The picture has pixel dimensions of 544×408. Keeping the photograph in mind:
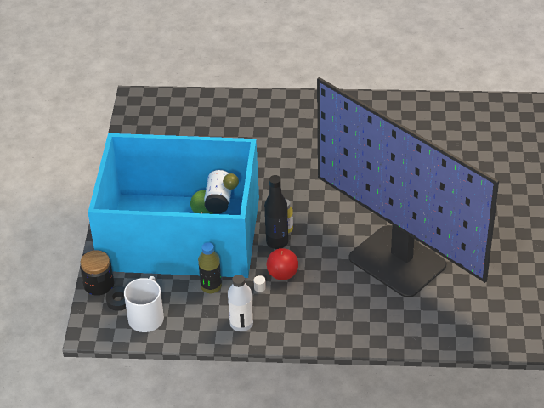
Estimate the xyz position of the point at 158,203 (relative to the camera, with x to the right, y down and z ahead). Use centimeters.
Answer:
(-31.4, -0.1, 384.3)

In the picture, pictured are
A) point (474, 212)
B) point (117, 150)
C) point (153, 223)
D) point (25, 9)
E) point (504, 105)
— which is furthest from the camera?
point (25, 9)

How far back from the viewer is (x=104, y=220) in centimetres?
353.4

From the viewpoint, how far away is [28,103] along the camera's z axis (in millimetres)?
5166

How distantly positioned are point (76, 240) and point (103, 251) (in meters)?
1.064

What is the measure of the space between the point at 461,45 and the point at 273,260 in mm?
2035

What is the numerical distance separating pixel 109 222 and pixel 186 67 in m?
1.841

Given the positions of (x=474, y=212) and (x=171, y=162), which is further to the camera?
(x=171, y=162)

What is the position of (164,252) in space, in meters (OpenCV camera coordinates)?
(-0.279, 0.127, 3.601)

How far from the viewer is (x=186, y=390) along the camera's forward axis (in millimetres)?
4199

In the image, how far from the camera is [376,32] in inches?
212.78

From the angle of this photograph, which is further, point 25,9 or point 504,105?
point 25,9

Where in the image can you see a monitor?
(405, 194)

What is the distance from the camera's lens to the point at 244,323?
349.2cm

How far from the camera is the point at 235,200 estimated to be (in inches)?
151.31

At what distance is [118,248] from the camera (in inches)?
141.93

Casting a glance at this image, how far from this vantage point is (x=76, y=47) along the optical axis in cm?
539.5

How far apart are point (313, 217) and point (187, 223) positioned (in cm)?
42.8
